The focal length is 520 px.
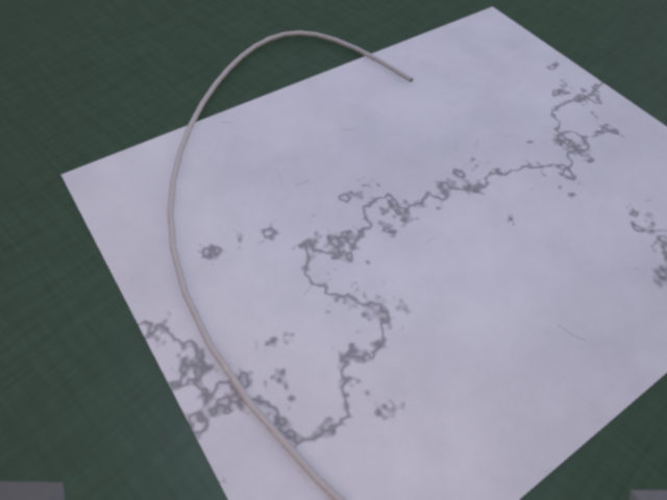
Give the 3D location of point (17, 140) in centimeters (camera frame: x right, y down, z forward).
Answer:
(-20.2, -7.0, 33.5)

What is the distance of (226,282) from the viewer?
0.918 feet

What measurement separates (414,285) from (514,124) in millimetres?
154

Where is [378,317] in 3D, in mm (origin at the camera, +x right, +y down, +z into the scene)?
(24, 35, 271)

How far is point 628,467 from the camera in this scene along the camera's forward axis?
23.4 centimetres

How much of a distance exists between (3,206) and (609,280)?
34.7cm

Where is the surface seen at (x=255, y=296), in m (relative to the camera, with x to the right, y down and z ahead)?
(-0.041, 0.024, 0.276)

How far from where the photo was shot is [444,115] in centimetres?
36.3

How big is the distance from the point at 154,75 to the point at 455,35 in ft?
0.770

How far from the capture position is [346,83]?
1.242 ft

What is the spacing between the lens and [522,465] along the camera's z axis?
23.2 cm

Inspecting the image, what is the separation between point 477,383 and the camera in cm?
25.3

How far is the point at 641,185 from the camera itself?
33.2 cm

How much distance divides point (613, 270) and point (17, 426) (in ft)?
1.024

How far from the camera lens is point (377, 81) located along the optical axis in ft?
1.251

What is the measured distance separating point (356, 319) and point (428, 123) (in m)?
0.159

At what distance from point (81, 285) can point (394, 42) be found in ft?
0.952

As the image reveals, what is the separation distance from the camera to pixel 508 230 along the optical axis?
30.7 centimetres
